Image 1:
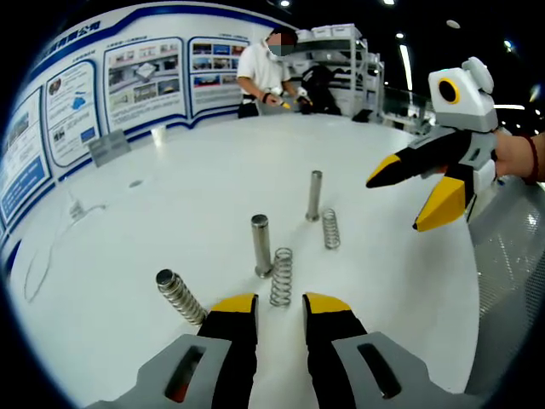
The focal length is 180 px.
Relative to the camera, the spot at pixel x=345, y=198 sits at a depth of 247 mm.
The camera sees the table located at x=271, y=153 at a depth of 421 mm.
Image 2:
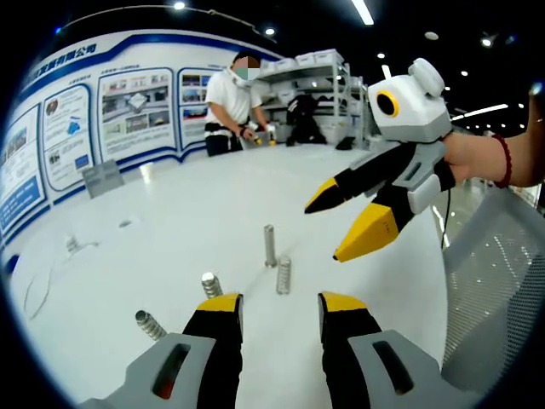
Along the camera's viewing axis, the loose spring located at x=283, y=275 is 204 mm out.
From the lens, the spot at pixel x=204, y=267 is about 224 mm away.
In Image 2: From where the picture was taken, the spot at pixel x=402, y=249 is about 235 mm away.
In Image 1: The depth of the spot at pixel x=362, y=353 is 50 mm.
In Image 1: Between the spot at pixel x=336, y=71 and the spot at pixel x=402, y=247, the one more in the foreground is the spot at pixel x=402, y=247.
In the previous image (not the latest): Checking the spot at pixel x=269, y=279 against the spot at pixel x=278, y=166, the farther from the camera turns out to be the spot at pixel x=278, y=166.
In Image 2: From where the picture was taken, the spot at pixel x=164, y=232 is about 304 mm away.
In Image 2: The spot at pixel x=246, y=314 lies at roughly 161 mm from the camera.
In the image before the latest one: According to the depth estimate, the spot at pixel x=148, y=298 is 118 mm from the camera.
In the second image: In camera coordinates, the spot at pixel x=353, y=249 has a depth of 109 mm.
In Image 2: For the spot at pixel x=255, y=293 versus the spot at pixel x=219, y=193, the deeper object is the spot at pixel x=219, y=193.
